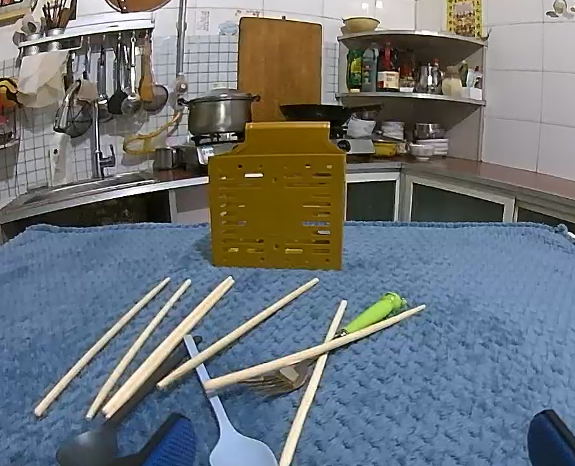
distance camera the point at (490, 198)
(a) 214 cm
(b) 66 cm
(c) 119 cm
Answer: c
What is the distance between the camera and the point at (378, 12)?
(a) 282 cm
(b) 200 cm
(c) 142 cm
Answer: b
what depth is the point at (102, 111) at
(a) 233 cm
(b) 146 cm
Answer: b
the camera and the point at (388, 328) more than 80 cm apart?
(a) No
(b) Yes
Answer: a
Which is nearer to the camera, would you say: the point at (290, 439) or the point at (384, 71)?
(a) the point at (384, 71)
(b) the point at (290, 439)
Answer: b
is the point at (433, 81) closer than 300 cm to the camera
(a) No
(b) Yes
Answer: b
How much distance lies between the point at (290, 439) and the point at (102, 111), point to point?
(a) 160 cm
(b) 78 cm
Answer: a
